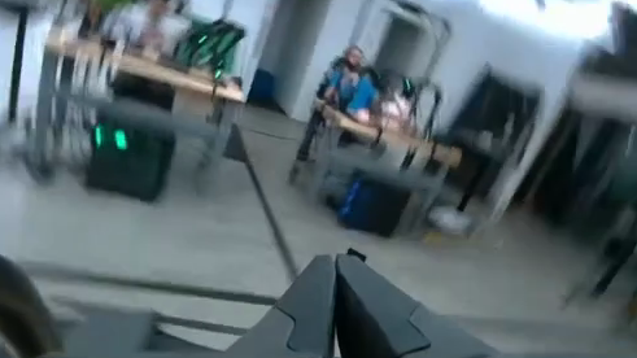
Input: I'd like to know which is nearer the camera: the point at (527, 204) or the point at (540, 283).
Output: The point at (540, 283)
Input: From where this photo was taken, how far away is the point at (348, 310)?
Output: 0.09 meters
Input: Compute the norm of the vector from the point at (395, 161) to the point at (223, 156).
Output: 1.64 meters
Input: How far away does the point at (223, 156) sit from the point where this was shot?
Output: 4.09 meters
Input: Can you tell how far the point at (395, 161) is from the camera?
Output: 3.80 meters
Input: Find the depth of the point at (536, 253).
Output: 4.91 meters
